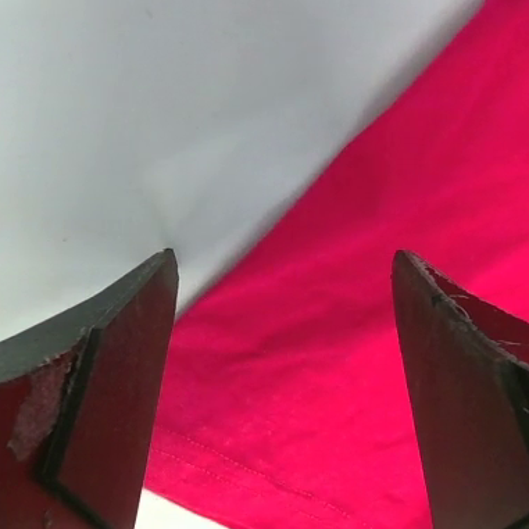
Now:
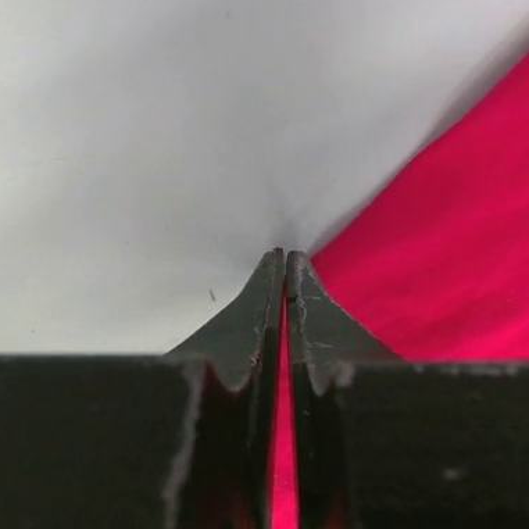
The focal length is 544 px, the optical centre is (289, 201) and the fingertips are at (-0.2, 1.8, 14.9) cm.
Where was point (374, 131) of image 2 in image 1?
[295, 130]
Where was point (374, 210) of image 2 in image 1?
[298, 209]
